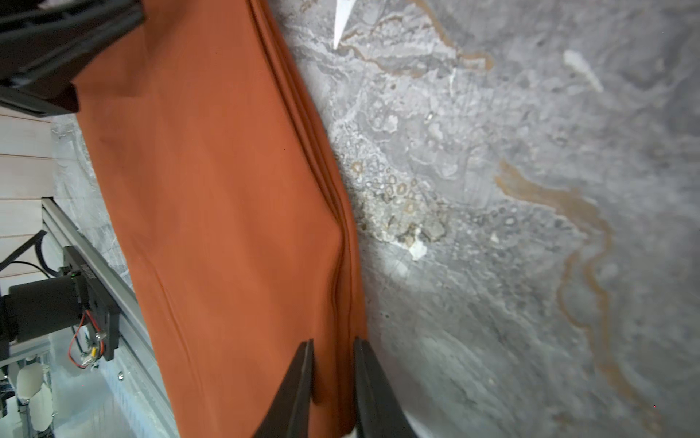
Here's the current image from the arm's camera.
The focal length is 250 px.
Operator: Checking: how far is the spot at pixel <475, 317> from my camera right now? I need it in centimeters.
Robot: 8.5 centimeters
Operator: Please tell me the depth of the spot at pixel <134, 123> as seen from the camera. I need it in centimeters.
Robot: 18.3 centimeters
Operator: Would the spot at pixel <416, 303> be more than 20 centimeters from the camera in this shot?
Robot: No
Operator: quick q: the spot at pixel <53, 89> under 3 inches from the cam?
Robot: No
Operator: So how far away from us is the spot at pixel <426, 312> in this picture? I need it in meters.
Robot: 0.093 meters
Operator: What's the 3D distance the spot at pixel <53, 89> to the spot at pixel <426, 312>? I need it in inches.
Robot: 9.2 inches
